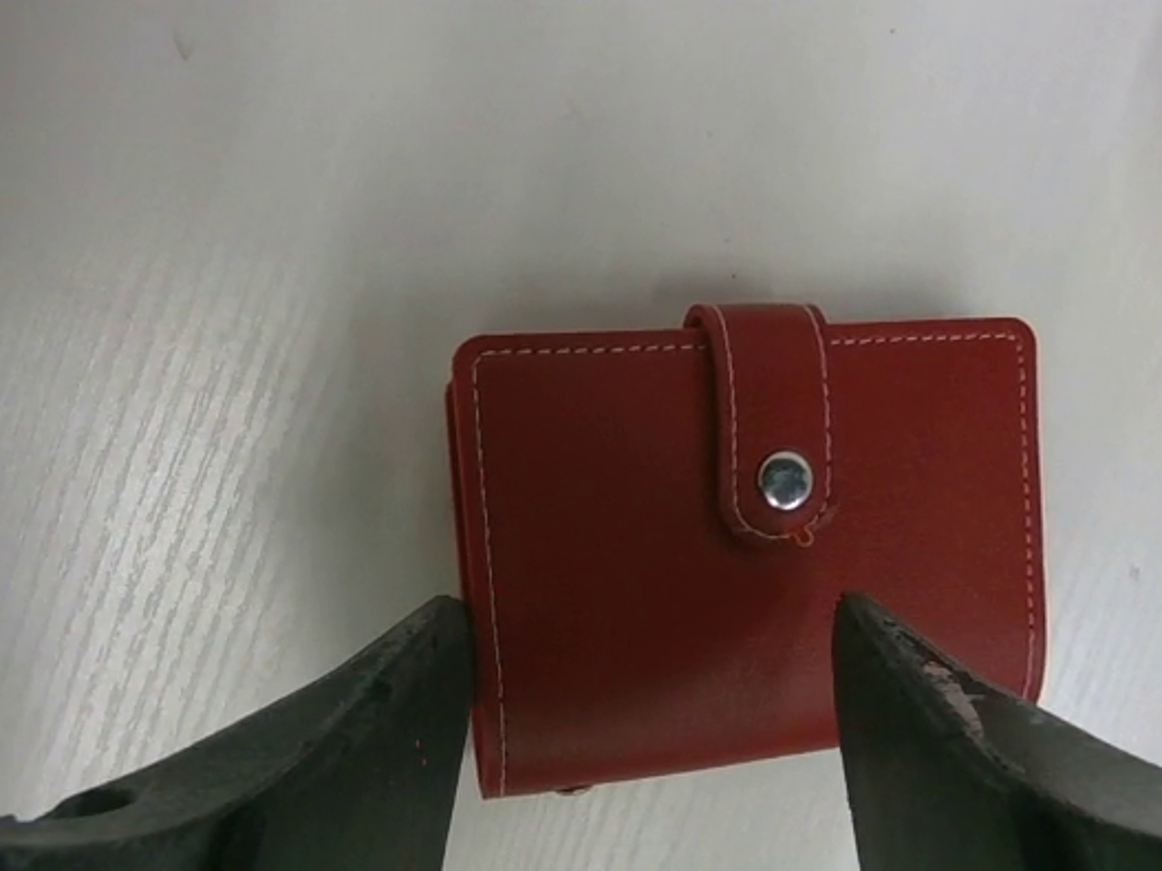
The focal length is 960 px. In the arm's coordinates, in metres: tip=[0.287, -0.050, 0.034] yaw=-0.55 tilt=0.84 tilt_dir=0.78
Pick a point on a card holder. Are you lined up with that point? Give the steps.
Card holder: pixel (759, 461)
Going straight down, the gripper lands at: (643, 614)
Error right in the picture: about 0.018 m
Error up in the picture: about 0.024 m
Picture right, in the arm's axes = (cos(yaw), sin(yaw)) = (cos(-0.55), sin(-0.55)) = (0.853, -0.523)
Picture up, in the arm's axes = (-sin(yaw), cos(yaw)) = (0.523, 0.853)
Move = error right * picture right + error up * picture up = 0.018 * (0.853, -0.523) + 0.024 * (0.523, 0.853) = (0.028, 0.011) m
Target = tip + move = (0.287, -0.050) + (0.028, 0.011) = (0.315, -0.039) m
Distance to move = sqrt(0.028^2 + 0.011^2) = 0.030 m
Lined up (within 0.02 m)? 0.030 >= 0.02, so no
